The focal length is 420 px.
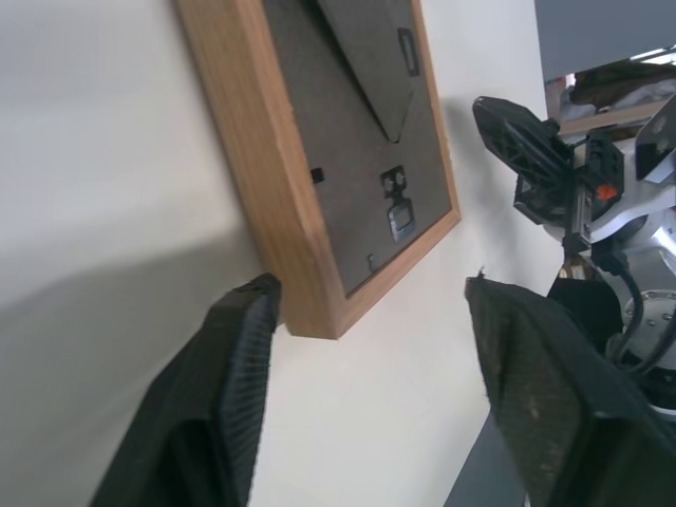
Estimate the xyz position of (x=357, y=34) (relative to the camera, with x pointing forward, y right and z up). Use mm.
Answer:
(133, 6, 71)

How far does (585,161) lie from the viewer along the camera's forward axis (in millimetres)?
245

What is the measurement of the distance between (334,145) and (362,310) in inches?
2.02

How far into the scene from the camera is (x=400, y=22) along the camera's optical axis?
0.163 meters

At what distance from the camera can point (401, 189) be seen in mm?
160

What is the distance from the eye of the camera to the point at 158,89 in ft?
0.337

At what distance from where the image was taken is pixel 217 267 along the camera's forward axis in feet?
0.375

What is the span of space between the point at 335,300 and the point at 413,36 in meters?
0.122

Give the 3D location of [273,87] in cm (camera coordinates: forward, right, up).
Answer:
(10.3, -1.6, 4.2)

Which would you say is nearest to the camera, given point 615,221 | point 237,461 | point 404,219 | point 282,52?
point 237,461

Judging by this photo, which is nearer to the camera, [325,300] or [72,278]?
[72,278]

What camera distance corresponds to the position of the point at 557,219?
0.889 ft

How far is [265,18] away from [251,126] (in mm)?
26

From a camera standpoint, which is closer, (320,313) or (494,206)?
(320,313)

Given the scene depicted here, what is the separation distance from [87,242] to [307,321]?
6.1cm

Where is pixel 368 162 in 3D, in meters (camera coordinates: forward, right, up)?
(0.139, 0.010, 0.031)

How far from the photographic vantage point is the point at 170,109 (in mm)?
105

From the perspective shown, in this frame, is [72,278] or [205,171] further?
[205,171]

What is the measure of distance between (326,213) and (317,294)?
23 millimetres

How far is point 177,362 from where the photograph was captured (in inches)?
2.71

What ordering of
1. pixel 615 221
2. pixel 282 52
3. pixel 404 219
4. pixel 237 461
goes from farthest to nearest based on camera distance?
1. pixel 615 221
2. pixel 404 219
3. pixel 282 52
4. pixel 237 461

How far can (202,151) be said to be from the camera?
0.112 metres
